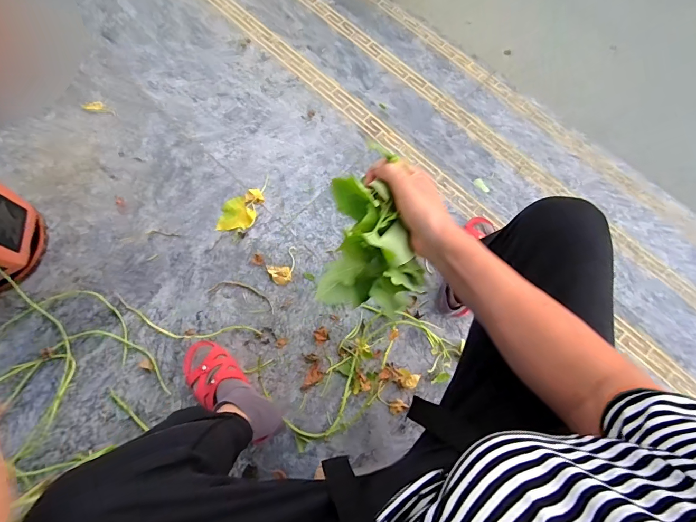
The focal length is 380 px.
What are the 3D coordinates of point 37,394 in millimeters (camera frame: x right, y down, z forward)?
(-624, 268, 796)

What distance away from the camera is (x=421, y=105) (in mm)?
1119

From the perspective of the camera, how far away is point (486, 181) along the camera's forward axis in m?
1.014

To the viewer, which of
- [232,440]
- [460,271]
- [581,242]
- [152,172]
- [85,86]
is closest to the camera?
[460,271]

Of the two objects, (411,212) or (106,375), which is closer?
(411,212)

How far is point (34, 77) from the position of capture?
4.738ft

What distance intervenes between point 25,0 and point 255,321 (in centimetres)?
157.8

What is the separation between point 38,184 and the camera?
93.8cm

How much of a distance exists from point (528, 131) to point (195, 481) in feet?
4.347

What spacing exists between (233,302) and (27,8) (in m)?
1.499

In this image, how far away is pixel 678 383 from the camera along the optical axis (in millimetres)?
736

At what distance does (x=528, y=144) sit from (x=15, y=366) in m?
1.484

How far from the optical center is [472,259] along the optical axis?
1.148 feet

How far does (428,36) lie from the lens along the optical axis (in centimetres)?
136.7

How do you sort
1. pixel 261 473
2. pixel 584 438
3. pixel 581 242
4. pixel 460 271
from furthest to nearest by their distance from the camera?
pixel 261 473 → pixel 581 242 → pixel 460 271 → pixel 584 438

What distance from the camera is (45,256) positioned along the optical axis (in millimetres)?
883

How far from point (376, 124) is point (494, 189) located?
1.200 feet

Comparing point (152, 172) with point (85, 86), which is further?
point (85, 86)

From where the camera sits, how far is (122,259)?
866 millimetres

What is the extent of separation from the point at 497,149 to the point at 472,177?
0.401 feet

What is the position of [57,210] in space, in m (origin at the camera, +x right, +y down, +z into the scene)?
(-0.681, -0.120, 0.912)

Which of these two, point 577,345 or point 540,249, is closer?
point 577,345

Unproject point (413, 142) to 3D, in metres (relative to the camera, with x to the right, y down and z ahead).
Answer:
(0.166, -0.298, 0.925)
